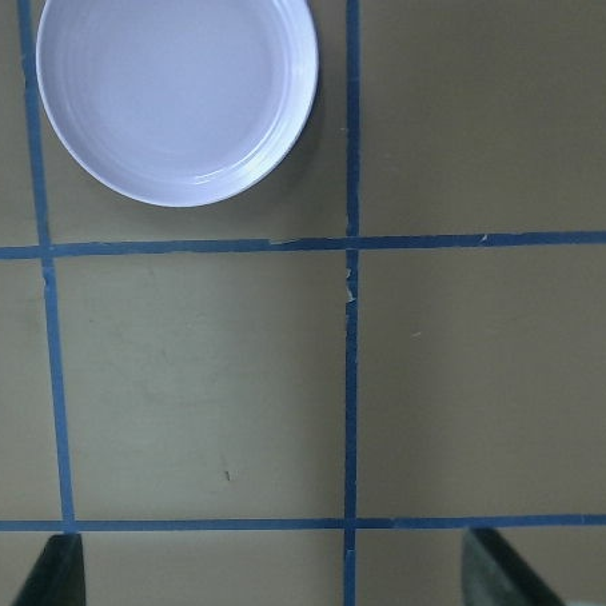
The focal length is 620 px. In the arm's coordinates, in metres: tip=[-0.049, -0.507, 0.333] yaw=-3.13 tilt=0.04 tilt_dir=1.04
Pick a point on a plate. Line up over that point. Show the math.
Plate: pixel (178, 99)
Where the gripper would land: (248, 331)
Offset right in the picture ≈ -0.049 m
Offset up in the picture ≈ 0.180 m
Picture right, in the arm's axes = (cos(yaw), sin(yaw)) = (cos(-3.13), sin(-3.13)) = (-1.000, -0.012)
Picture up, in the arm's axes = (-sin(yaw), cos(yaw)) = (0.012, -1.000)
Move = offset right × picture right + offset up × picture up = -0.049 × (-1.000, -0.012) + 0.180 × (0.012, -1.000) = (0.051, -0.179) m
Target = tip + move = (-0.049, -0.507) + (0.051, -0.179) = (0.002, -0.686) m
Distance to move = √(0.051² + (-0.179)²) = 0.186 m
Lined up before moving (within 0.02 m)? 0.186 ≥ 0.02, so no
